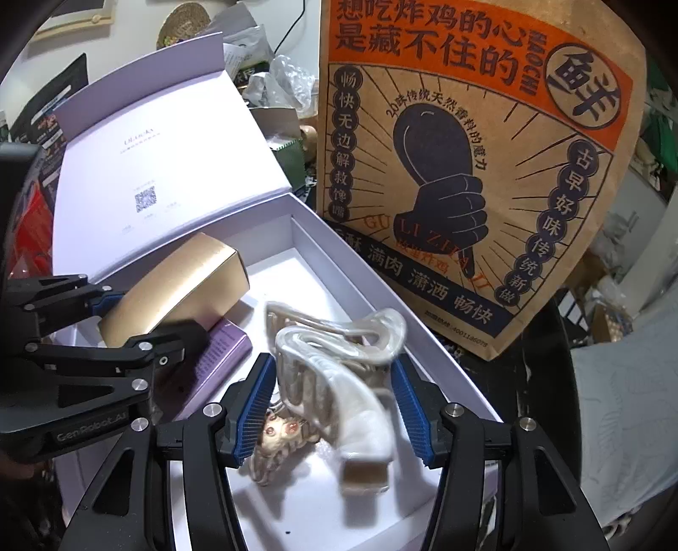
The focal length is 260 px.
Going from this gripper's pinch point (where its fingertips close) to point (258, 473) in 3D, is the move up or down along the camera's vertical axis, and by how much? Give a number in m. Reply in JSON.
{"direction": "down", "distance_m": 0.055}

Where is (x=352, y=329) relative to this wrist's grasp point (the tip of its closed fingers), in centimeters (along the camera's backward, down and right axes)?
(-0.3, -1.6, 0.8)

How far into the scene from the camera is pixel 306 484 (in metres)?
0.111

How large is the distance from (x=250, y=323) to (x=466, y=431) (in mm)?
152

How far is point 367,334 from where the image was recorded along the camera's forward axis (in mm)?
128

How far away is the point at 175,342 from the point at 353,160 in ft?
0.452

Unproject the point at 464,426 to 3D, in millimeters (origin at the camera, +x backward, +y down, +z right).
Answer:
(-66, 43, 41)

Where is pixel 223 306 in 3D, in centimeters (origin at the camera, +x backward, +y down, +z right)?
(-15.6, 1.1, -7.1)

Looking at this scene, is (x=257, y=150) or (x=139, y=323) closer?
(x=139, y=323)

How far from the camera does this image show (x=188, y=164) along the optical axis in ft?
0.560

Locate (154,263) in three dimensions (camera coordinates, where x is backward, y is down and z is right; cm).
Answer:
(-15.8, -1.9, -13.2)

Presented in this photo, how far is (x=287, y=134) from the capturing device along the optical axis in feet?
0.765

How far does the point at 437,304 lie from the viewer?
15.4 centimetres

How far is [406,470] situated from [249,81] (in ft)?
1.343

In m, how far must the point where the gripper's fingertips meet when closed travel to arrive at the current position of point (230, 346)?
0.067

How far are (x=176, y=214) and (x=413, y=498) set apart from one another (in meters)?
0.238

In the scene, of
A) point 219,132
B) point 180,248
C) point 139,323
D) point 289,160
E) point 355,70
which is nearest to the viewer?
point 355,70

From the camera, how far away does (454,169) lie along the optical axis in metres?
0.100

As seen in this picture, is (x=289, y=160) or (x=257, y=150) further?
(x=289, y=160)

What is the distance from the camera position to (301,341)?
111 millimetres

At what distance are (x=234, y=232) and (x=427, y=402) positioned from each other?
17.0cm

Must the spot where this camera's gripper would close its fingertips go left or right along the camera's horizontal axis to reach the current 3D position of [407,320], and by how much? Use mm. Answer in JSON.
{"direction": "right", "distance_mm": 34}

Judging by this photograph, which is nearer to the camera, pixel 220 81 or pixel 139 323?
pixel 139 323

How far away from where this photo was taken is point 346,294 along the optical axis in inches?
6.63

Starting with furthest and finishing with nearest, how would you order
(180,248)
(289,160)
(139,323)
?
(289,160) → (180,248) → (139,323)

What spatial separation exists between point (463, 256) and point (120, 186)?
25.8 cm

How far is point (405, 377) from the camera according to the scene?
0.097 meters
